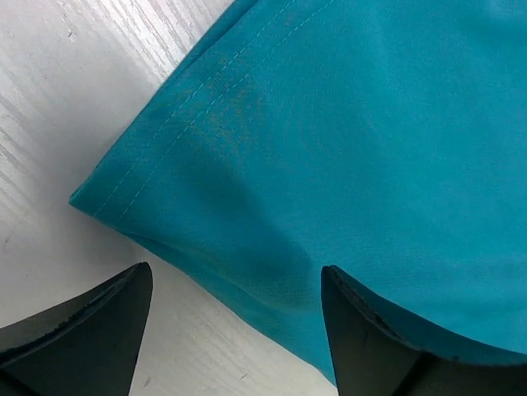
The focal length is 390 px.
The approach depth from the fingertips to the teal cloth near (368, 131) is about 2.0in.
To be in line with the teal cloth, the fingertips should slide 2.1in to the right.
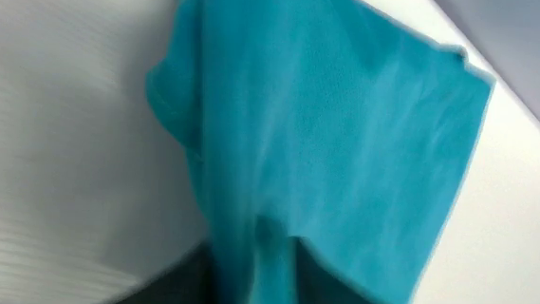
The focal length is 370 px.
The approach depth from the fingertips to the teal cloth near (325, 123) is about 3.3in.
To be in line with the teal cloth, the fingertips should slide 1.4in to the right.
